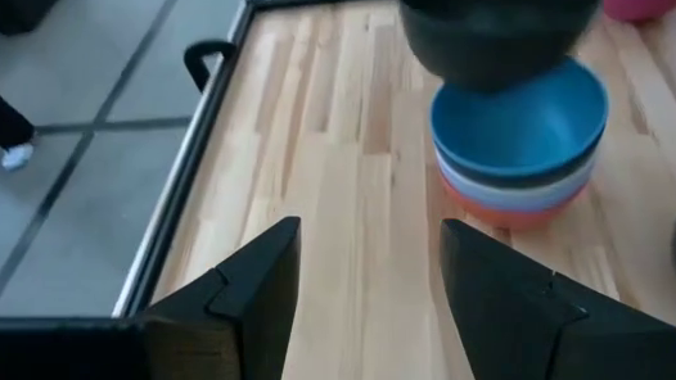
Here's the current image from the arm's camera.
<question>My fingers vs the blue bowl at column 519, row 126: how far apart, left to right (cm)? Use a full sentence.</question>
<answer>The left-right offset of the blue bowl at column 519, row 126 with respect to the end effector is 17.6 cm to the right.</answer>
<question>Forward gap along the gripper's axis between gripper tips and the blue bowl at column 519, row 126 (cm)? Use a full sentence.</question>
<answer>Projected onto the approach axis, the distance from the fingertips to the blue bowl at column 519, row 126 comes to 32.4 cm.</answer>
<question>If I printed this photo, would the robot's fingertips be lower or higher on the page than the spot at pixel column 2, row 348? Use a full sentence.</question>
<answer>In the photo, the robot's fingertips appear higher than the spot at pixel column 2, row 348.</answer>
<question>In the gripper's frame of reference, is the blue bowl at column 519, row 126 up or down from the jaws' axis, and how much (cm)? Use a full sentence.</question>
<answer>The gripper's vertical error to the blue bowl at column 519, row 126, expressed in its own frame, is 5.2 cm down.</answer>
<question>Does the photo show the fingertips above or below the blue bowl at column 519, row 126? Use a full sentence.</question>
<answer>The fingertips appear below the blue bowl at column 519, row 126 in the photo.</answer>
